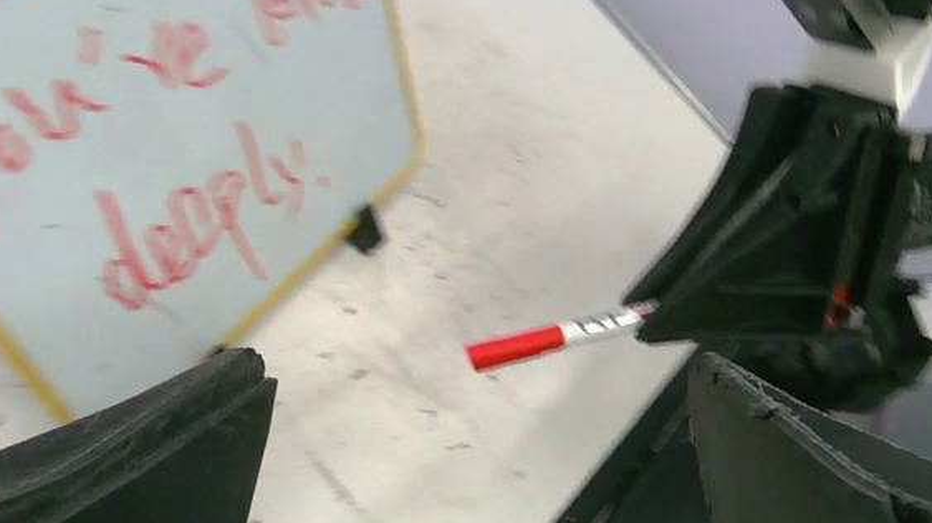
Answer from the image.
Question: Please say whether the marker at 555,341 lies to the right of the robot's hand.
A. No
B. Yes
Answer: B

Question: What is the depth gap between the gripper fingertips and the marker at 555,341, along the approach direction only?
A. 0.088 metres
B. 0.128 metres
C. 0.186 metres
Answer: A

